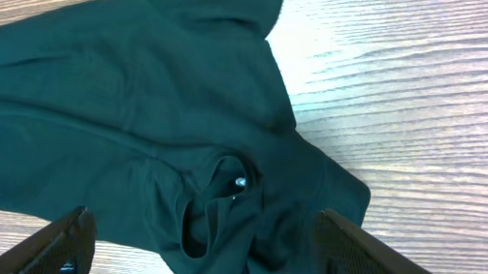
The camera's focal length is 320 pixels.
Is the garment seen at (104, 106) sitting left or right of the fingertips?

Left

Looking down the gripper's axis, how far ahead of the tips is the garment seen at (104, 106)?

Approx. 0.275 m

